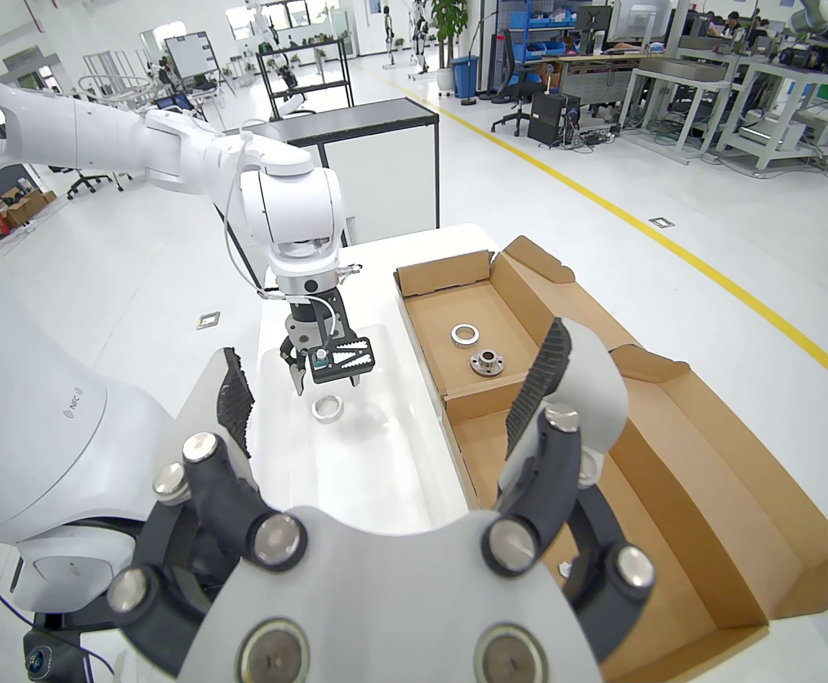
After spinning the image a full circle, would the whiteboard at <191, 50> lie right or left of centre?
left
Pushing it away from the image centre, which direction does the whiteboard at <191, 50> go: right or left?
left
